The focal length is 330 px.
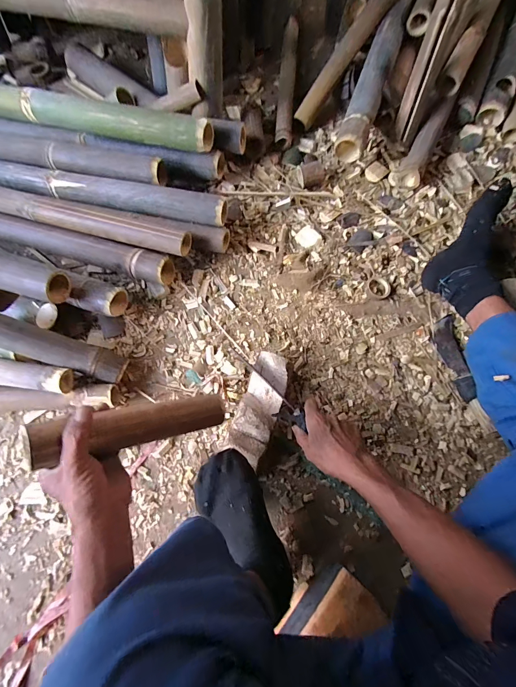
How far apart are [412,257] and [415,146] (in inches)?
10.98

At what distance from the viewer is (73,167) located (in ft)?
2.370

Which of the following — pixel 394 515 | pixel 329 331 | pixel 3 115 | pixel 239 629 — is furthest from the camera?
pixel 3 115

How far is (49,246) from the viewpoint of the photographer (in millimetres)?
703

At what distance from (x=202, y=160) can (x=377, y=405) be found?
638 mm

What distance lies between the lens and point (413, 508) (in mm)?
398

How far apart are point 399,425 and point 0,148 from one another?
1031 mm

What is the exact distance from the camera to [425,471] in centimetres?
59.7

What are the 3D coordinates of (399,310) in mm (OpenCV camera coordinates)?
(295, -69, 686)

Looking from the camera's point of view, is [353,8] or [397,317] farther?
[353,8]

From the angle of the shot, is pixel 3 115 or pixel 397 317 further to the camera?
pixel 3 115

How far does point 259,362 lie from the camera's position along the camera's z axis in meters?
0.620

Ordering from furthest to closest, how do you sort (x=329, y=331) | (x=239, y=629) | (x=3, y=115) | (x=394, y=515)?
(x=3, y=115), (x=329, y=331), (x=394, y=515), (x=239, y=629)

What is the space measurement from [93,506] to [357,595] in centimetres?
37.2

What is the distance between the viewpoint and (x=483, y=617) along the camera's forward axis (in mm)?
314

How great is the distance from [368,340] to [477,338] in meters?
0.186

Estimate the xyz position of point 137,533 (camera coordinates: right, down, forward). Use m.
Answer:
(-0.211, 0.332, 0.576)

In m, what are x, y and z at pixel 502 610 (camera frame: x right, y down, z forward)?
(0.229, 0.250, 0.308)

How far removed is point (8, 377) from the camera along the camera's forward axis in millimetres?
590

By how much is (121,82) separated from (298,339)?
80.6 centimetres

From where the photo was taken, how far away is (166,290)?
711 millimetres

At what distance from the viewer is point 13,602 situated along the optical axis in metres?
0.538

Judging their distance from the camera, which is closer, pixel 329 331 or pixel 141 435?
pixel 141 435
